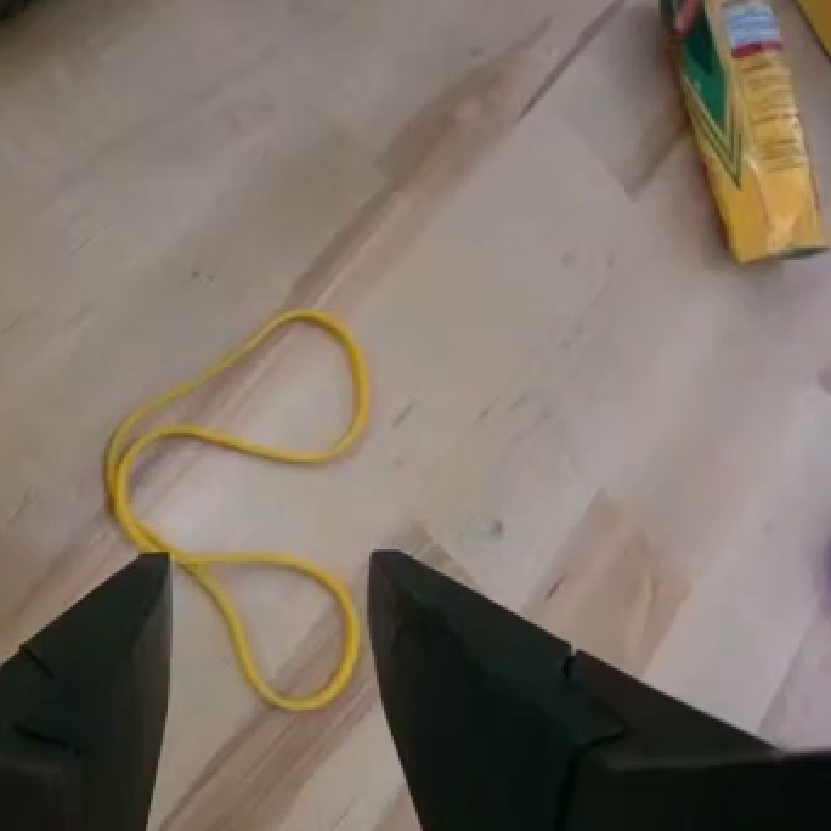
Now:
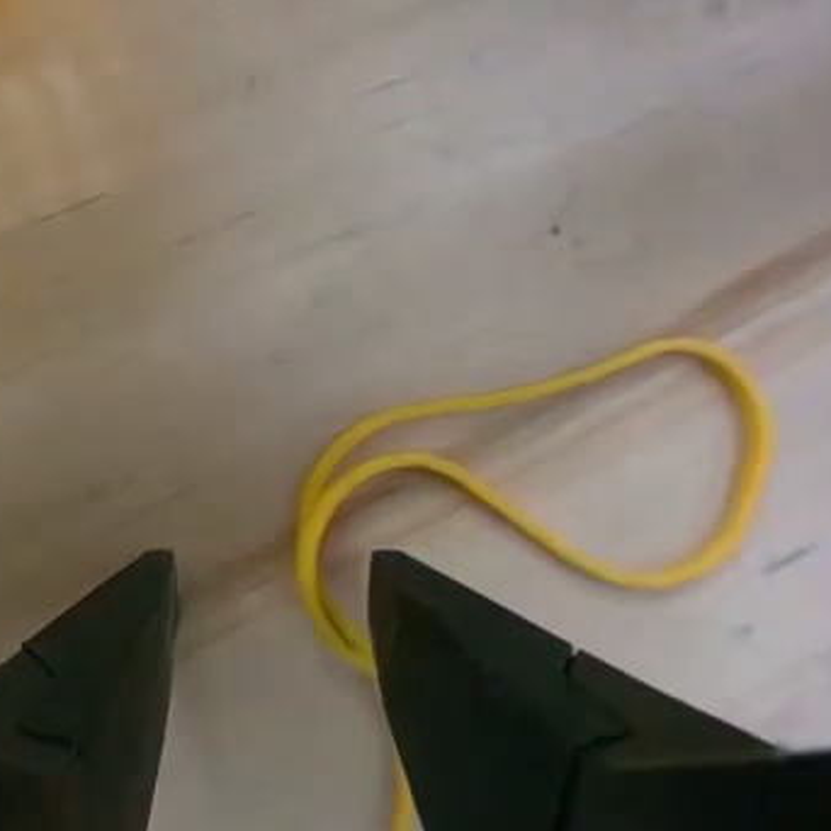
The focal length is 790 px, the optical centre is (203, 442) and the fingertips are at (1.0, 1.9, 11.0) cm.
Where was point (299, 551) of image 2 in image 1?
[117, 509]
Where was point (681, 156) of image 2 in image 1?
[249, 213]
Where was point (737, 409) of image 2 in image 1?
[337, 340]
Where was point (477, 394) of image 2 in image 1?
[186, 382]
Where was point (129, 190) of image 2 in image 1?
out of view
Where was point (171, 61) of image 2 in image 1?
out of view
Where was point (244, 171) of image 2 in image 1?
[6, 295]
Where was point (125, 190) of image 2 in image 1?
out of view
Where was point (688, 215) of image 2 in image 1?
[266, 243]
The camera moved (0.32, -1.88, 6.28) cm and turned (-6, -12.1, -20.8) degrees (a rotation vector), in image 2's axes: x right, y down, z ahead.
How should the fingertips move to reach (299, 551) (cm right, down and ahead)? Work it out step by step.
Match in image 1: (117, 509)
Lens distortion: small
With the camera's turn undone = (117, 509) rotated by (6, 12.1, 20.8) degrees = (278, 423)
Disparity in y = 423 − 551 = -128 px
Pixels from centre = 423 − 442 = -19 px
Depth = (focal length × move down − pixels from centre × move ahead) ÷ disparity = (790 × (-1.88) − (-19) × 6.28) ÷ (-128) = (-1485.2 − (-119.32)) ÷ (-128) = -1365.88 ÷ (-128) = 10.7 cm
Right of the camera = (x − centre x) × depth ÷ focal length = (299 − 203) × 10.7 ÷ 790 = 1.3 cm
Down from the camera = (y − centre y) × depth ÷ focal length = (551 − 442) × 10.7 ÷ 790 = 1.5 cm
Offset = (right, down, depth) − fingertips = (1.3, 1.5, 10.7) − (1.0, 1.9, 11.0) = (0.3, -0.4, -0.3) cm
Is that point where the fingertips would close? yes
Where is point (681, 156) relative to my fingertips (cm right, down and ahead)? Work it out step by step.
Match in image 1: (249, 213)
Lens distortion: small
With the camera's turn undone = (249, 213) rotated by (6, 12.1, 20.8) degrees = (525, 174)
Disparity in x = 525 − 681 = -156 px
Pixels from centre = 525 − 203 = 322 px
Depth = (focal length × move right − pixels from centre × move ahead) ÷ disparity = (790 × 0.32 − 322 × 6.28) ÷ (-156) = (252.8 − 2022.16) ÷ (-156) = -1769.36 ÷ (-156) = 11.3 cm
Right of the camera = (x − centre x) × depth ÷ focal length = (681 − 203) × 11.3 ÷ 790 = 6.8 cm
Down from the camera = (y − centre y) × depth ÷ focal length = (156 − 442) × 11.3 ÷ 790 = -4.1 cm
Offset = (right, down, depth) − fingertips = (6.8, -4.1, 11.3) − (1.0, 1.9, 11.0) = (5.8, -6.0, 0.3) cm
Is that point where the fingertips would close? no
